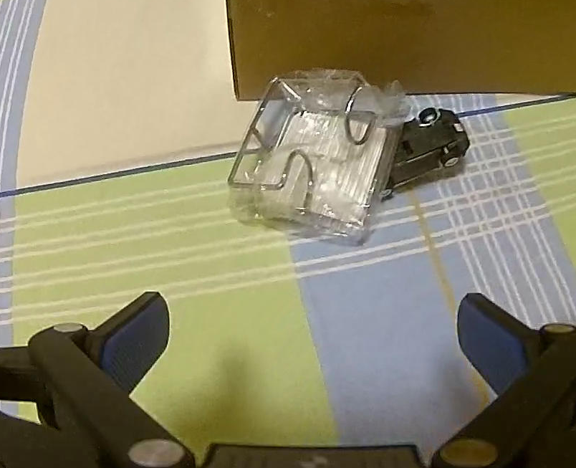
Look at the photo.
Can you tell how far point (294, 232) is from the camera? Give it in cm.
26.9 cm
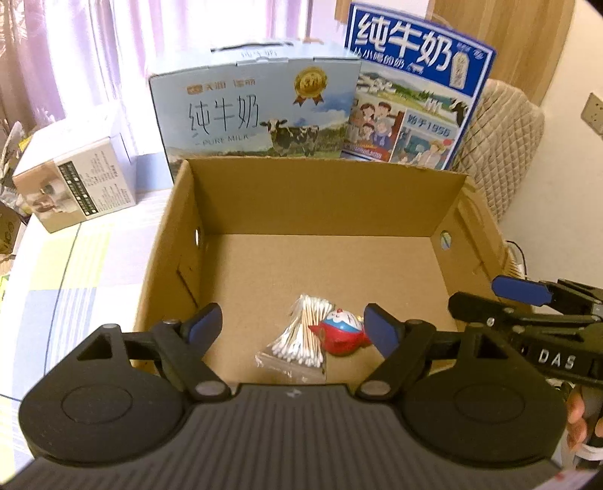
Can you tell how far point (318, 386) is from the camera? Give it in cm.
6.1 cm
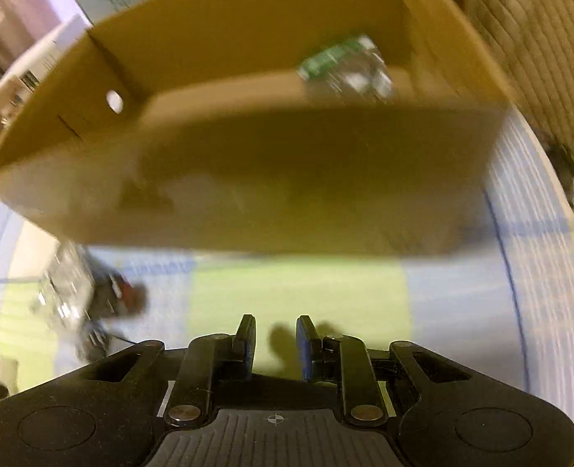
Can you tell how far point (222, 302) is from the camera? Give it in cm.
20.1 cm
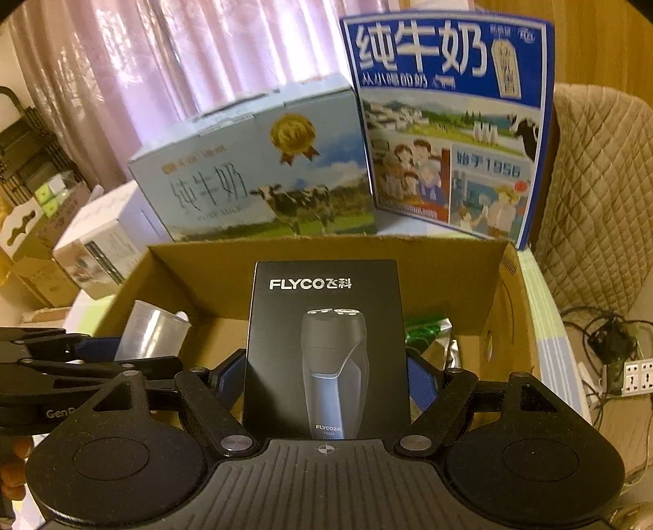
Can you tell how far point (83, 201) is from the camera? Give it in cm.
94.2 cm
